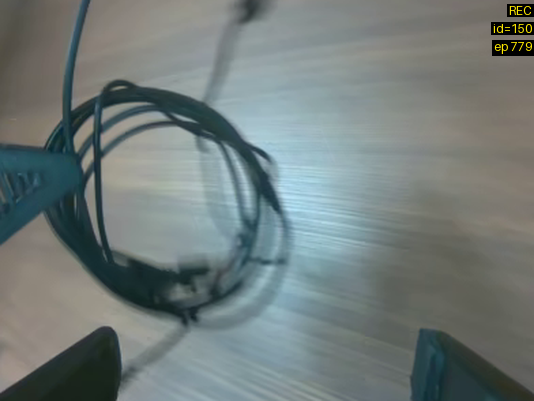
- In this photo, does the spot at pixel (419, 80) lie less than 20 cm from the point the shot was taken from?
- no
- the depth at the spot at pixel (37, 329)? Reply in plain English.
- The camera sees the spot at pixel (37, 329) at a depth of 55.6 cm.
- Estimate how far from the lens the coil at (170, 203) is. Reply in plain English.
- Seen from the camera, the coil at (170, 203) lies at a depth of 46.1 cm.
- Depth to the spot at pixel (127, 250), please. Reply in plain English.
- The distance between the camera and the spot at pixel (127, 250) comes out to 48.6 cm.
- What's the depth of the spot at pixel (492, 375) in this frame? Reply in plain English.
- The spot at pixel (492, 375) appears at a camera distance of 7.1 cm.
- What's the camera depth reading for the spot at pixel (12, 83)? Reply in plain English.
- The spot at pixel (12, 83) appears at a camera distance of 78.5 cm.
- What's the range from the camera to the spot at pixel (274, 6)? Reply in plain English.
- The depth of the spot at pixel (274, 6) is 43.9 cm.
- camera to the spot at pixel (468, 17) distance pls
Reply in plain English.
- Along the camera's viewing axis, the spot at pixel (468, 17) is 31.8 cm out.
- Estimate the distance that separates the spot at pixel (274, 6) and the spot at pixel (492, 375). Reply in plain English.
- The real-world distance between the spot at pixel (274, 6) and the spot at pixel (492, 375) is approximately 43.2 cm.
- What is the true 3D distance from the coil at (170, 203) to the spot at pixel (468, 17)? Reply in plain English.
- The coil at (170, 203) and the spot at pixel (468, 17) are 31.8 cm apart.
